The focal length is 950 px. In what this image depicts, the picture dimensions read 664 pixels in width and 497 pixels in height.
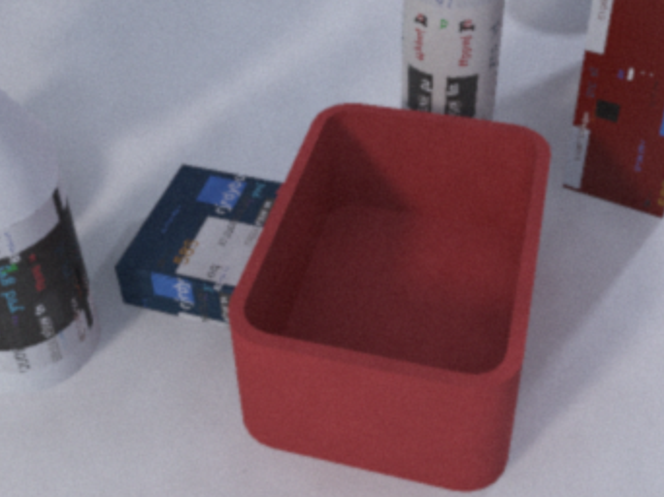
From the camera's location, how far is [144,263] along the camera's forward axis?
46.6 cm

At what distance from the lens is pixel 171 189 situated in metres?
0.505

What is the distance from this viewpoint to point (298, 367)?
0.380m

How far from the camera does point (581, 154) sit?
0.518m

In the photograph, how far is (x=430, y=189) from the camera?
0.508 m

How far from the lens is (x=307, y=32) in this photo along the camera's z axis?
66.5cm

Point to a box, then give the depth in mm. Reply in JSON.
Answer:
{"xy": [197, 243], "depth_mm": 475}

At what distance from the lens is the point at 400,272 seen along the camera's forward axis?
493 millimetres

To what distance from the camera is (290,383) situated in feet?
1.275
